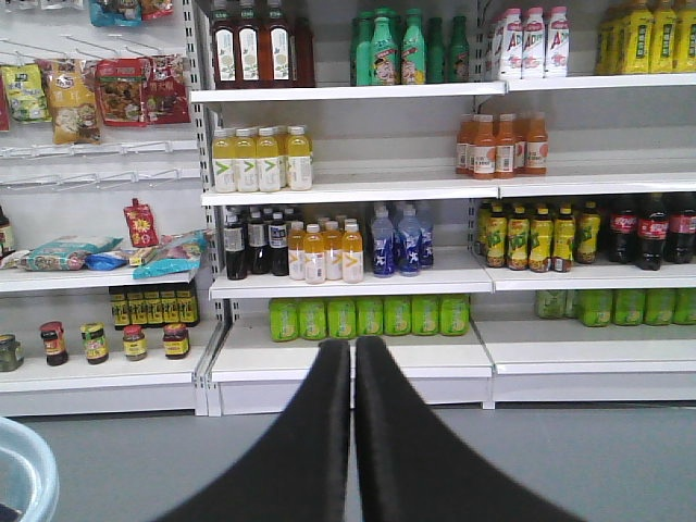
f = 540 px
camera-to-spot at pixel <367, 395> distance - 0.10 m.
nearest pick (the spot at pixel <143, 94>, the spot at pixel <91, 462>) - The spot at pixel <91, 462>.
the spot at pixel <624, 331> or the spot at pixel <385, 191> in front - The spot at pixel <385, 191>.
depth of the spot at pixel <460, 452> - 0.08 m.
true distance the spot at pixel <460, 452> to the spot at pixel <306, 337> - 1.83 m.
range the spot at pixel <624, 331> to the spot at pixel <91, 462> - 1.75 m.
